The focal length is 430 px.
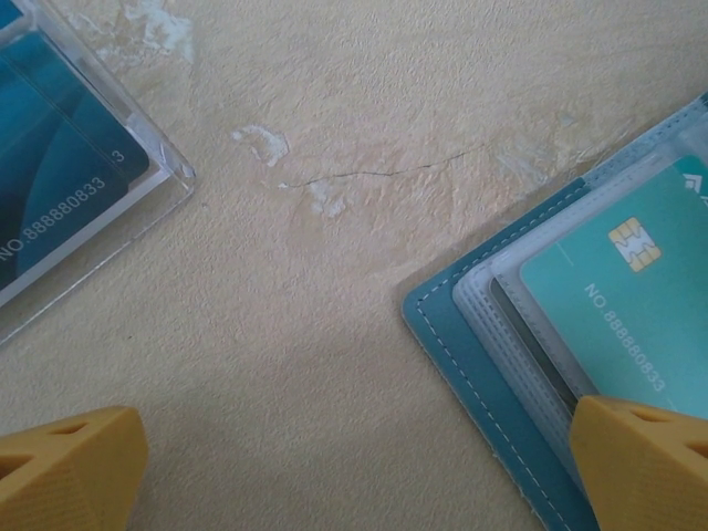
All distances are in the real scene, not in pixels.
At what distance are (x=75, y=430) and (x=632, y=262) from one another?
4.82 inches

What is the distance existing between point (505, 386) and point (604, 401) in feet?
0.067

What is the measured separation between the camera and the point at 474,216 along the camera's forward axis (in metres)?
0.113

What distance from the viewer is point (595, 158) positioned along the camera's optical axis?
0.384 feet

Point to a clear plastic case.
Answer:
[66, 210]

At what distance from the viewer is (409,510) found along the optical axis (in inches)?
3.96

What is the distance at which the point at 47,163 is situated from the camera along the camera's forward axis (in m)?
0.089

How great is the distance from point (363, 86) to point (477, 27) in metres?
0.038

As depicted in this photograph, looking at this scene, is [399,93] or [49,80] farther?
[399,93]

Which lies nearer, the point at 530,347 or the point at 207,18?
the point at 530,347

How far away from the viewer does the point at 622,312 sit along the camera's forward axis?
9.7cm

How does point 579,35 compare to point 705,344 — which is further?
point 579,35

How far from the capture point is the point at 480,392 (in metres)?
0.100

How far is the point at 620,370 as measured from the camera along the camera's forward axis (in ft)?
0.312

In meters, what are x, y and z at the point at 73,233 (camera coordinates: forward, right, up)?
(0.099, -0.064, 0.007)

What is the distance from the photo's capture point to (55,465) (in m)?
0.069

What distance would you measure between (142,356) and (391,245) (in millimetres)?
67

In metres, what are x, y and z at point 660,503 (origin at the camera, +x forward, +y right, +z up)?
(0.068, 0.049, -0.038)
